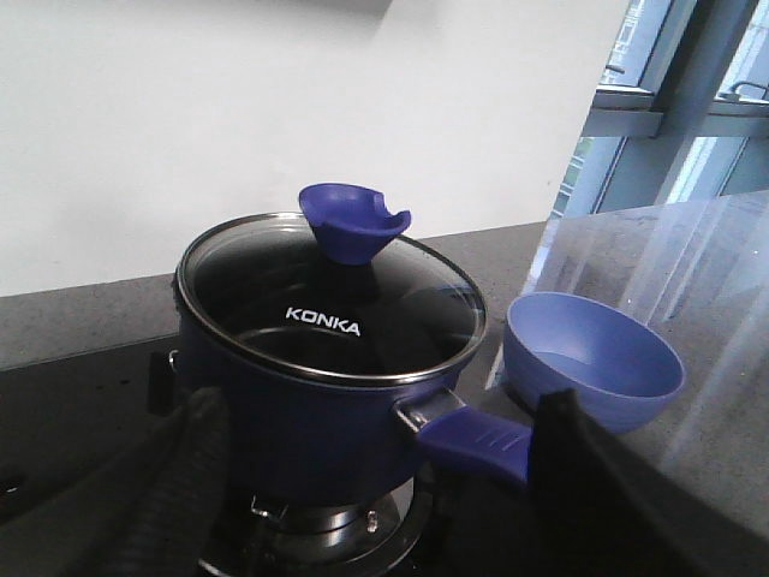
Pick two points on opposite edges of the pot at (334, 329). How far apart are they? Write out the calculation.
Actual size ≈ 17.9 cm
Edge pixels: (286, 213), (384, 493)
Size in the image = √((384 − 286)² + (493 − 213)²) = 297 px
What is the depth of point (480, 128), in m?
0.733
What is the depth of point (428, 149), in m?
0.697
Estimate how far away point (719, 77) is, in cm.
156.4
